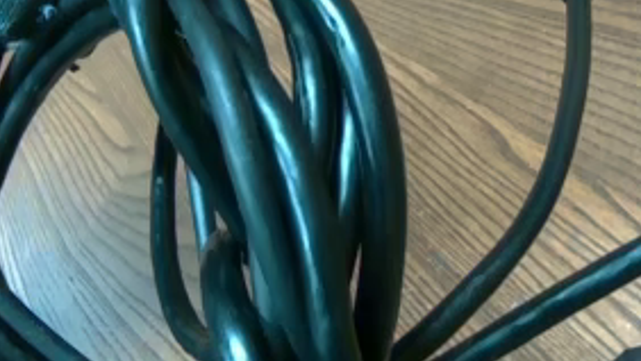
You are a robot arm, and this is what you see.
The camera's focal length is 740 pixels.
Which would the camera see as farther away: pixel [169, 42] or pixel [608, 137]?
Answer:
Pixel [608, 137]
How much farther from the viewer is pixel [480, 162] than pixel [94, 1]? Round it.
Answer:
Around 26 cm
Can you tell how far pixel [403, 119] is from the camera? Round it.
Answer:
Around 41 cm
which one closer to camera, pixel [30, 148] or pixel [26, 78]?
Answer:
Pixel [26, 78]
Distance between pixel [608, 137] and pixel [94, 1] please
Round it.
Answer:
Around 28 cm
